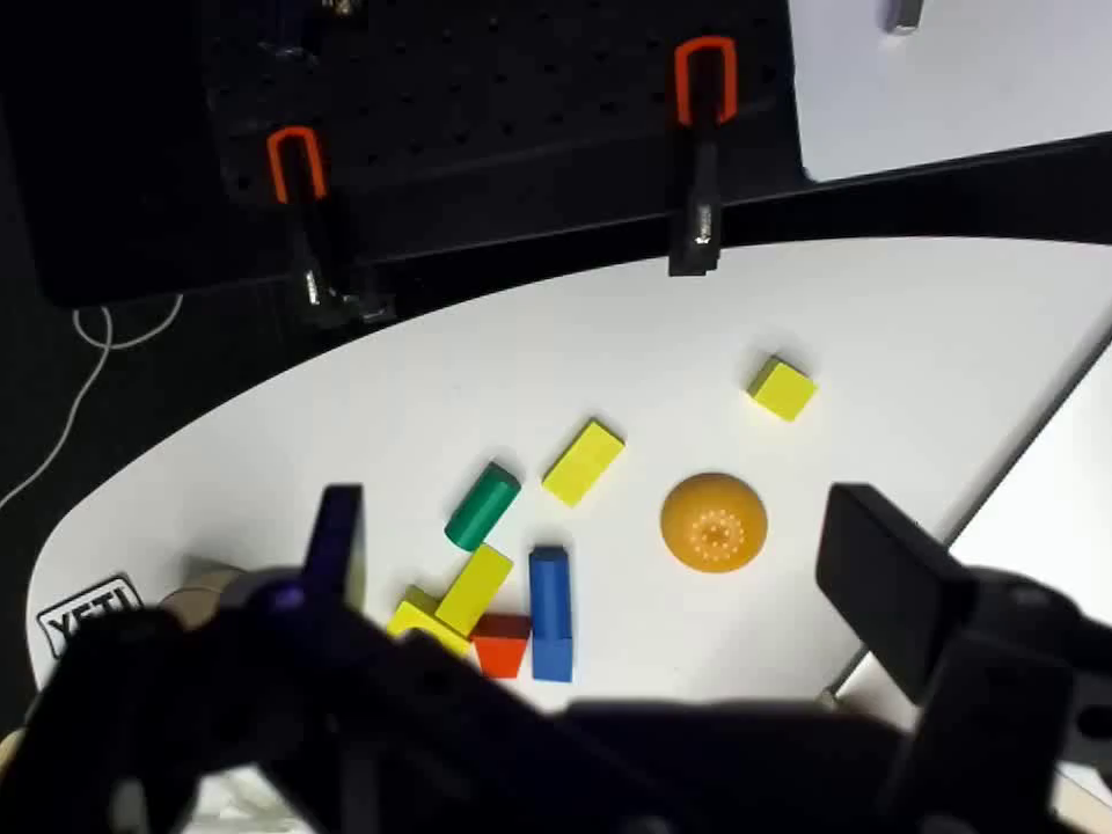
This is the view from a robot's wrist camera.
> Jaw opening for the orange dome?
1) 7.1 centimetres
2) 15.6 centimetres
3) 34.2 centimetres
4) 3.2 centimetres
1) 7.1 centimetres
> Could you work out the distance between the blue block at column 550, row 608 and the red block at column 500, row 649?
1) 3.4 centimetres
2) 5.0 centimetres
2) 5.0 centimetres
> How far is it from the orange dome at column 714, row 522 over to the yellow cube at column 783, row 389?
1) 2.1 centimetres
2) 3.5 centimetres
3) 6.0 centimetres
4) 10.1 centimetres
4) 10.1 centimetres
